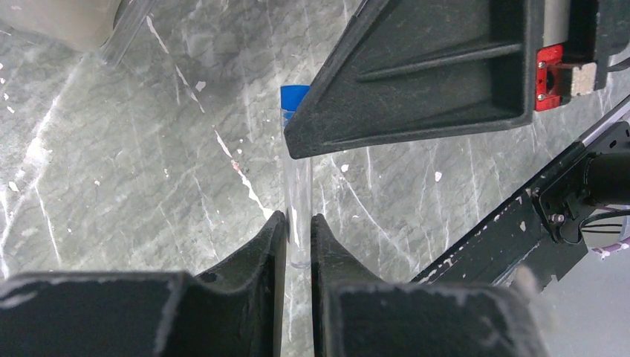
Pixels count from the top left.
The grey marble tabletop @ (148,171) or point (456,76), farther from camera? The grey marble tabletop @ (148,171)
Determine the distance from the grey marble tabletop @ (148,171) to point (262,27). 151 millimetres
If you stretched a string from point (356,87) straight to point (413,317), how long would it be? 91 millimetres
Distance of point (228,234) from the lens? 263 millimetres
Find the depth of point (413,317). 32 millimetres
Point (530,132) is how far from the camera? 379 millimetres
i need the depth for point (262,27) 274 millimetres
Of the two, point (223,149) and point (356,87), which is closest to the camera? Point (356,87)
